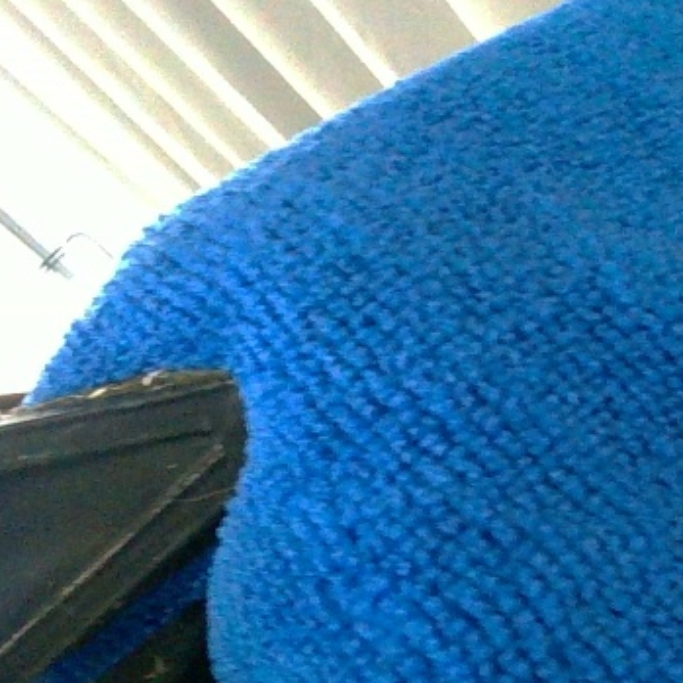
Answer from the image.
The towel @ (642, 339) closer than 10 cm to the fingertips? Yes
